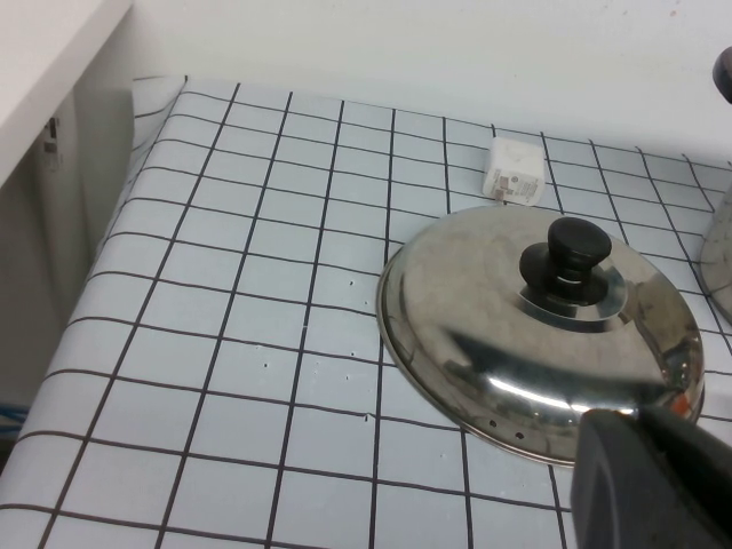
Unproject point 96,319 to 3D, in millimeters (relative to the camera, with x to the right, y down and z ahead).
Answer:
(-149, 20, 391)

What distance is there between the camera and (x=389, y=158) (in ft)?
1.931

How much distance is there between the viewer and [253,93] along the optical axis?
0.640 metres

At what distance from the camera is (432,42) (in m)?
0.639

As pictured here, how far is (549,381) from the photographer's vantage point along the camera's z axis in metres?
0.360

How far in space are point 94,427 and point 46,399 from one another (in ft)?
0.103

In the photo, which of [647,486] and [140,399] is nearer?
[647,486]

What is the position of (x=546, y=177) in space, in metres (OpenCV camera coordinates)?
(0.163, -0.094, 0.610)

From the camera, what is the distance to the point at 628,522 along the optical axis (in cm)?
7.7

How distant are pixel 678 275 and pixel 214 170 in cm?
36.1

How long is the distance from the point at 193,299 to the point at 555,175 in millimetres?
353

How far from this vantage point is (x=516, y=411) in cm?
35.9

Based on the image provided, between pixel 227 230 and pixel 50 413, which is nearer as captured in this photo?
pixel 50 413

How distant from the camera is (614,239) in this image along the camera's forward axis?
501 mm

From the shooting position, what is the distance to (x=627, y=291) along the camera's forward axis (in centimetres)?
42.0

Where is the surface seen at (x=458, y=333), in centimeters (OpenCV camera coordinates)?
(5.4, 2.7, 38.2)

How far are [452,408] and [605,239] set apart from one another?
0.132 meters

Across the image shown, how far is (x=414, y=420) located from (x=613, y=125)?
443 millimetres

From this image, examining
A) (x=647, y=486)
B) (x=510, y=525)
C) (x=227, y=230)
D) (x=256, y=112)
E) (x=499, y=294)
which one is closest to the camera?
(x=647, y=486)

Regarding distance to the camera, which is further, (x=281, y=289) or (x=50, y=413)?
(x=281, y=289)

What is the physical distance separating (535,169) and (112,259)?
0.329 metres

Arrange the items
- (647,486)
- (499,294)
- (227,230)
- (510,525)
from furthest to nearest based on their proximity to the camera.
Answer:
(227,230) → (499,294) → (510,525) → (647,486)

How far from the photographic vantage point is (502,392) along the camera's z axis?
1.184 ft
